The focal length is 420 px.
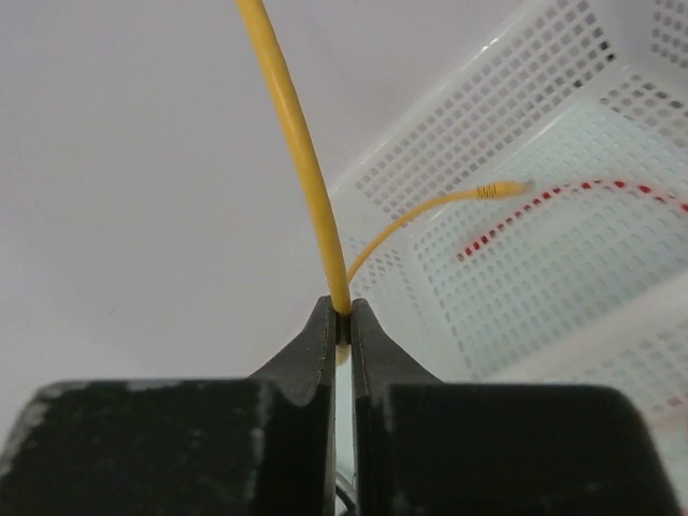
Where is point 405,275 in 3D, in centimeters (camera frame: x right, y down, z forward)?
(6.1, 1.6, 45.2)

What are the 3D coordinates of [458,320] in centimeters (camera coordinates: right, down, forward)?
(10.3, 5.7, 39.5)

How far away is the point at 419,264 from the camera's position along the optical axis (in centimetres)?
44.9

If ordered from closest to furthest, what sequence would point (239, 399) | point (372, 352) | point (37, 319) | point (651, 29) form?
point (239, 399)
point (372, 352)
point (651, 29)
point (37, 319)

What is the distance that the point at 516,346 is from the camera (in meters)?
0.348

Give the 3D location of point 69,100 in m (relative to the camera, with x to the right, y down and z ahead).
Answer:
(-0.204, -0.117, 0.303)

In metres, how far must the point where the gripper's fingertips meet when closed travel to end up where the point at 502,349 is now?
0.251

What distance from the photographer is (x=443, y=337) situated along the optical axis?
402mm

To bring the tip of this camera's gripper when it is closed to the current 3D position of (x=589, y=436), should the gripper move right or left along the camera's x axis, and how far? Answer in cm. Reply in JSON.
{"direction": "right", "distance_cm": 1.9}

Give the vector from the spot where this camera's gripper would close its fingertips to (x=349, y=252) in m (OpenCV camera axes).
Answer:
(0.002, -0.025, 0.262)

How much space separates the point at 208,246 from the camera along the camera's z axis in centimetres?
42.7

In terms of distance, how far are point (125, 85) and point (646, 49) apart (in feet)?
1.353

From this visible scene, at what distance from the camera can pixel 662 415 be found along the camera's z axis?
0.264m

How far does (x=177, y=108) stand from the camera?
12.97 inches

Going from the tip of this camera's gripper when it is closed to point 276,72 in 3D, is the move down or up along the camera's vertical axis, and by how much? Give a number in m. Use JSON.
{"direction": "up", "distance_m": 0.062}

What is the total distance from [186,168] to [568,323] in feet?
1.117

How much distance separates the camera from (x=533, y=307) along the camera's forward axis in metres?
0.348

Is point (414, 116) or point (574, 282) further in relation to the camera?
point (414, 116)

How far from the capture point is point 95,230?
376 millimetres

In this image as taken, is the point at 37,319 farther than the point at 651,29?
Yes

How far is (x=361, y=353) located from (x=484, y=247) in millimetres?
334

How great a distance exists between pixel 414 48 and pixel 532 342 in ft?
0.871

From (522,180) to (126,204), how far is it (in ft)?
1.192

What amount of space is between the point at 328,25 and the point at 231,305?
314 mm

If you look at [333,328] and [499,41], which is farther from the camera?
[499,41]

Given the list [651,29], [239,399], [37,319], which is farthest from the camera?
[37,319]

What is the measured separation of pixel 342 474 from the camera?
0.377ft
